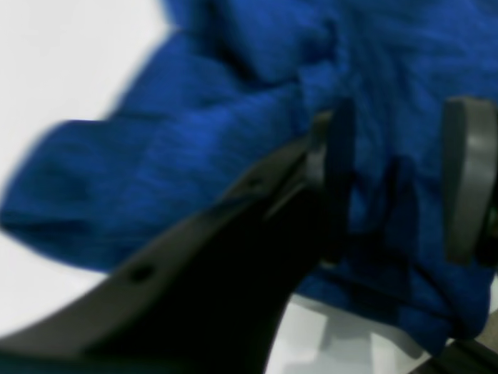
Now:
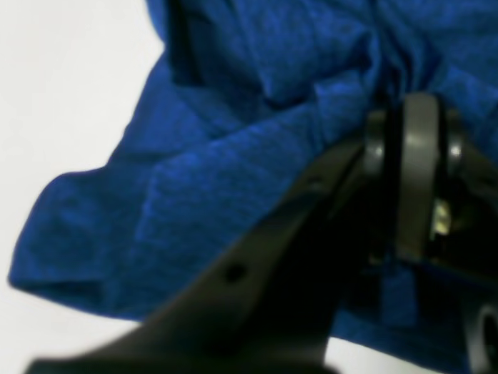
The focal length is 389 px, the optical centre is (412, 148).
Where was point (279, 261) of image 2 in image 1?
on the gripper
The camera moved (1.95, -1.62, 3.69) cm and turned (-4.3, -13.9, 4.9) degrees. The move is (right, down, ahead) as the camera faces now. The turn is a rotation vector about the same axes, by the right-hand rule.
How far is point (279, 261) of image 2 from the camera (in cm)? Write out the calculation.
Match in image 1: it moves with the camera, so can't triangulate
Depth ~ 6.5 cm
